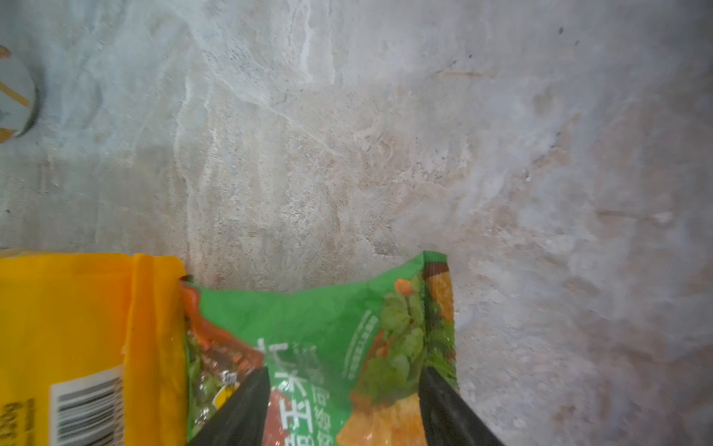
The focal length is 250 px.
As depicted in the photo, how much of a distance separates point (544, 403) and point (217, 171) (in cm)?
22.4

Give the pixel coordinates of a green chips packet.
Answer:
[328,328]

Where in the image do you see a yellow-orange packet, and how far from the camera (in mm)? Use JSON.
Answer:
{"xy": [77, 328], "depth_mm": 96}

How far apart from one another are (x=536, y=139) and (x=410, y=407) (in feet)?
0.465

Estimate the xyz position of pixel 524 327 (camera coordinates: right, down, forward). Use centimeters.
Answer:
(9.6, 4.5, 13.3)

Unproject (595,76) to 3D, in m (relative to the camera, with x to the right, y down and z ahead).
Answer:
(0.132, -0.079, 0.131)

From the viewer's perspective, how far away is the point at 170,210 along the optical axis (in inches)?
6.38

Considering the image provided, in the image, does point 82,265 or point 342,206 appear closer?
point 82,265

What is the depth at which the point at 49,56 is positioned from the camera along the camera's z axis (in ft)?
0.582

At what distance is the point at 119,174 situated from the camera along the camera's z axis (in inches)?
6.61

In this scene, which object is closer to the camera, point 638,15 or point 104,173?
point 638,15

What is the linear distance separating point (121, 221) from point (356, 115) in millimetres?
168

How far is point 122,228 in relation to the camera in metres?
0.167

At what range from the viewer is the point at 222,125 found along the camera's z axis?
6.24 inches

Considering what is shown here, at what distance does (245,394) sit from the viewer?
76mm

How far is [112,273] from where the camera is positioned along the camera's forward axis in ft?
0.356

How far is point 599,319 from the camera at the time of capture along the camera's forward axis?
5.04 inches

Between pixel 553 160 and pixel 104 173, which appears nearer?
pixel 553 160

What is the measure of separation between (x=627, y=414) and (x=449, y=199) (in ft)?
0.439
